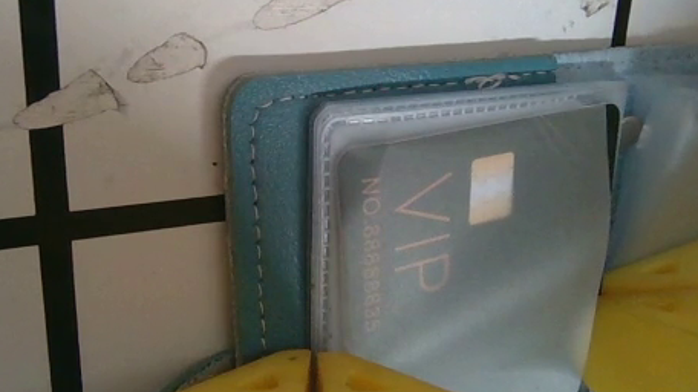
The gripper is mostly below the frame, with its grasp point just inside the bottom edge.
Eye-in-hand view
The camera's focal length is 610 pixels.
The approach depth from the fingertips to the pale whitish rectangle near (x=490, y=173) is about 1.5 centimetres.
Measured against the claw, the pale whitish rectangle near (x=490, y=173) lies right.
